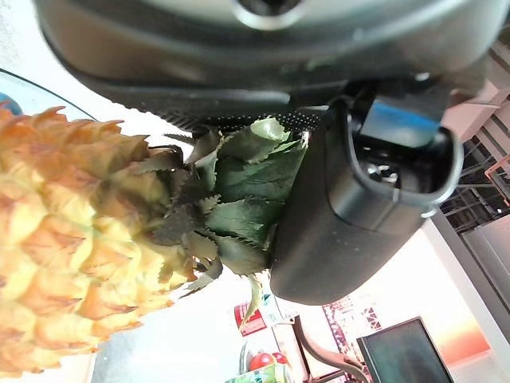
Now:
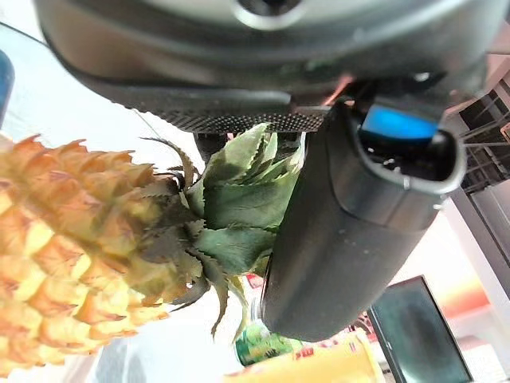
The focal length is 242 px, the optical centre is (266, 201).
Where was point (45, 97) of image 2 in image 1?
hidden
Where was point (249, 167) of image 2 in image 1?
moved
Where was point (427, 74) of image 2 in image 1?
on the gripper
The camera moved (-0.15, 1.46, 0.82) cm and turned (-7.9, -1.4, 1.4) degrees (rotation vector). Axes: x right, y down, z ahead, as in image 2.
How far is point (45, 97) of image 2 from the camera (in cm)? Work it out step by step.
Same point in image 1: hidden, so can't triangulate
Depth: about 25.3 cm
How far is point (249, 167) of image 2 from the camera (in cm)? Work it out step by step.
Same point in image 1: it moved, so can't triangulate
Depth: about 8.3 cm
